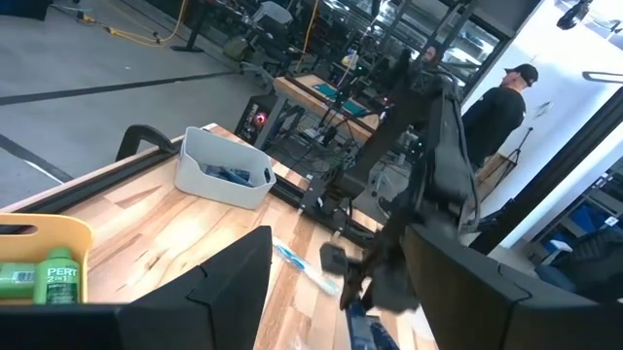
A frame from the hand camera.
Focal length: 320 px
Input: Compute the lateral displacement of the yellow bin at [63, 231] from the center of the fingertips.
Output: left by 0.291 metres
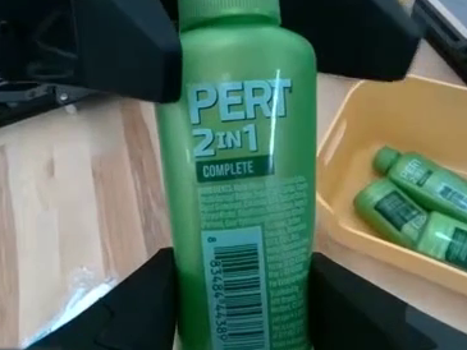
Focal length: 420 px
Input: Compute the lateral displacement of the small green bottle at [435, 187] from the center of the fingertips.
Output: right by 0.184 metres
